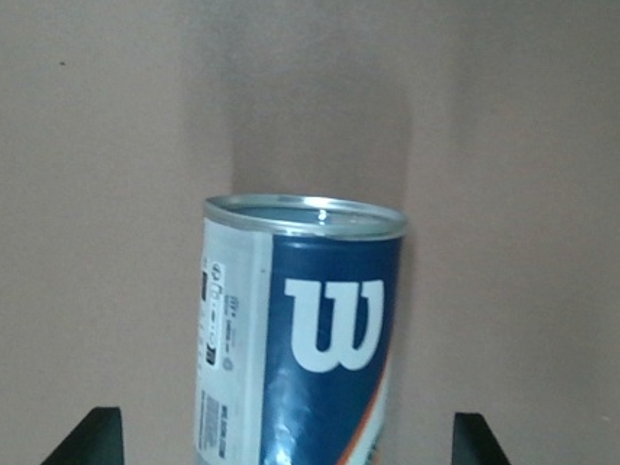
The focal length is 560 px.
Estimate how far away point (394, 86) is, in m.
0.23
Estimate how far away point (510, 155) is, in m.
0.24
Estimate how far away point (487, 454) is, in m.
0.13
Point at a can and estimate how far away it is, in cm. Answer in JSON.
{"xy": [297, 291], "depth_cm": 17.6}
